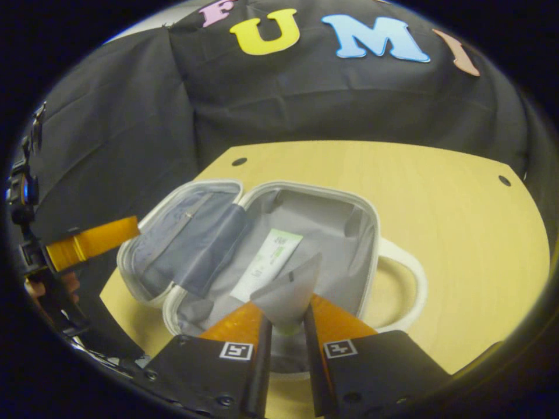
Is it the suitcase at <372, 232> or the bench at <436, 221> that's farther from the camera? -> the bench
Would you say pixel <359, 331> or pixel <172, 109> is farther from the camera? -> pixel <172, 109>
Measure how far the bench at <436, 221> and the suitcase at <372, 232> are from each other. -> 168 mm
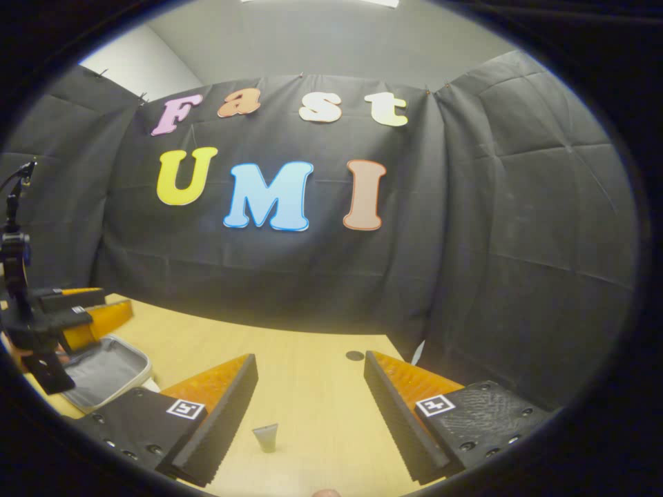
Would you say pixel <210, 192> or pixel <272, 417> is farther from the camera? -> pixel <210, 192>
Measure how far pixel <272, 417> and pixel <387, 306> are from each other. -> 637 mm
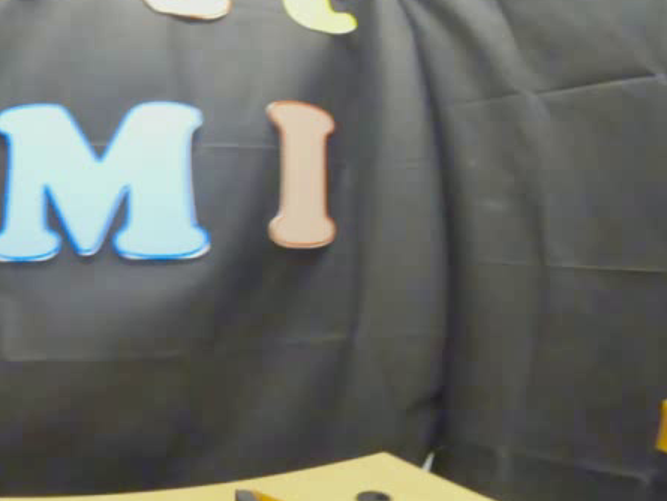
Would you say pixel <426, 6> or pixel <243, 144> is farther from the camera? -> pixel <426, 6>
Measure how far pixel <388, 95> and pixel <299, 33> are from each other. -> 287 mm
